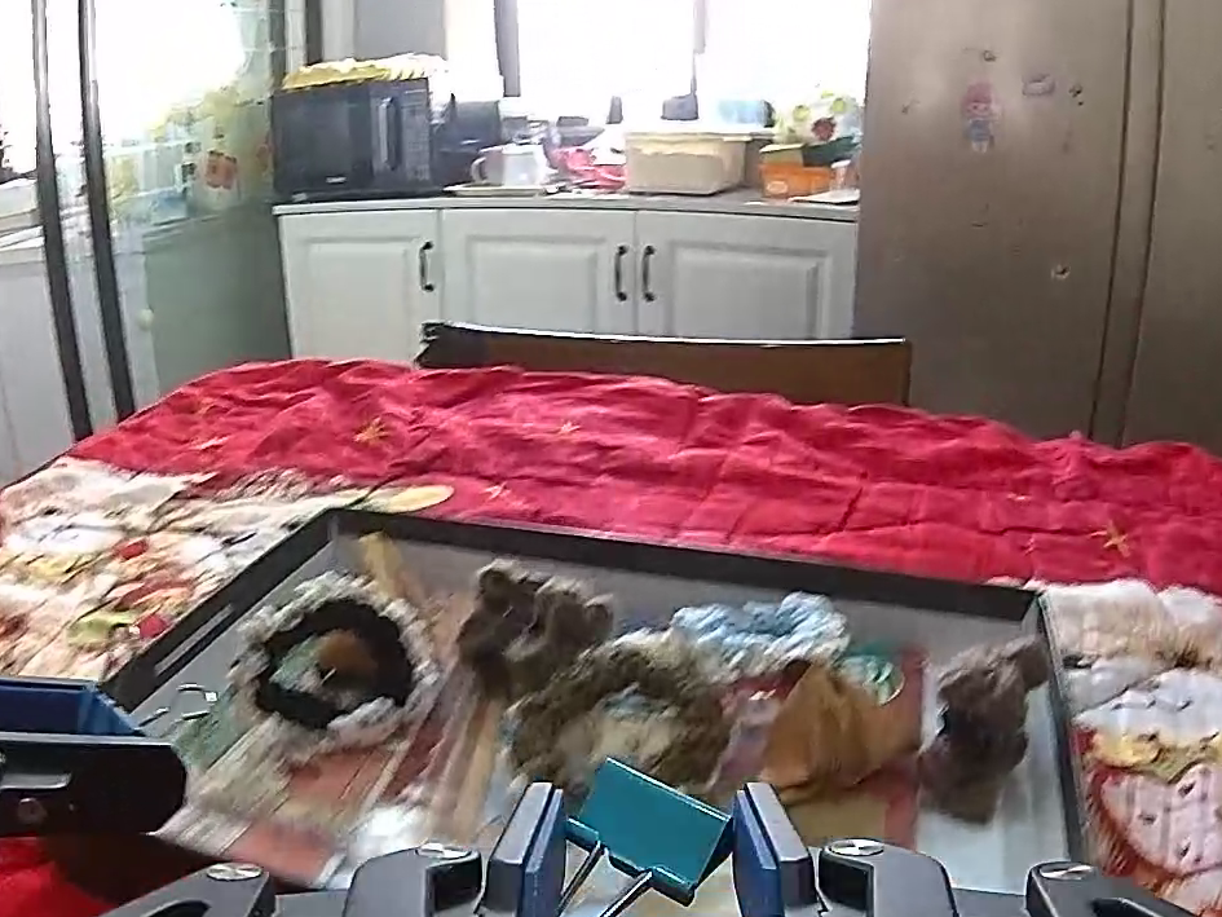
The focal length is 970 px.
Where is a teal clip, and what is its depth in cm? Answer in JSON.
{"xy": [653, 830], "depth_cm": 13.2}
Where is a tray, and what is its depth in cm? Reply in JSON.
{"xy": [926, 620], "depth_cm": 38.2}
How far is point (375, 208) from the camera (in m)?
1.987
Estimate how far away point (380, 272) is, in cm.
206.0
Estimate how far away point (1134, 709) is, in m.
0.354
